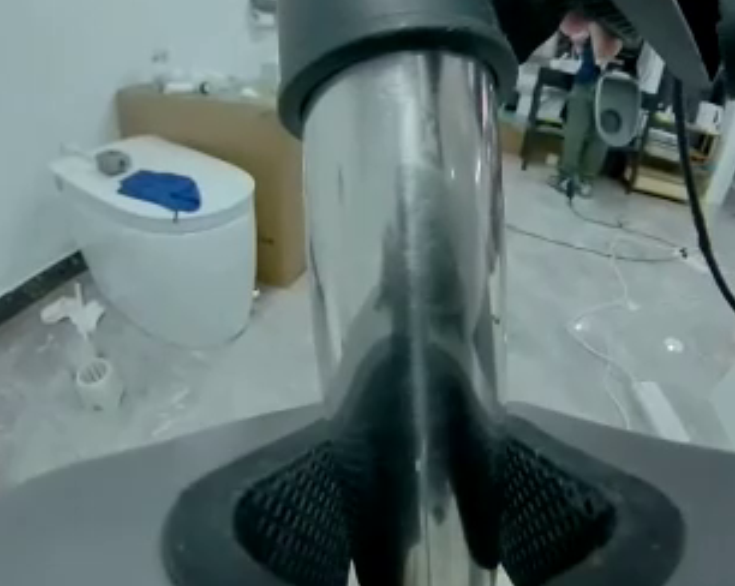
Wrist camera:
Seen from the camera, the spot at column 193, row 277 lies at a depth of 89 cm.
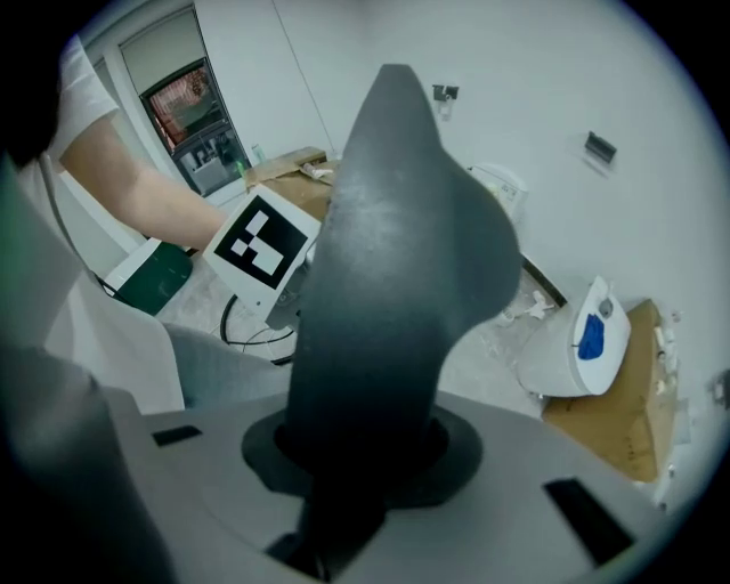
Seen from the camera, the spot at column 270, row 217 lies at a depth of 12 cm.
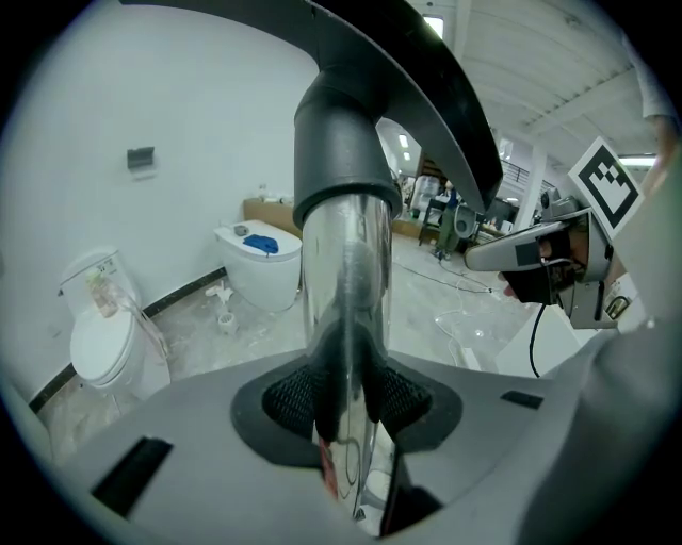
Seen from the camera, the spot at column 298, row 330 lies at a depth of 95 cm.
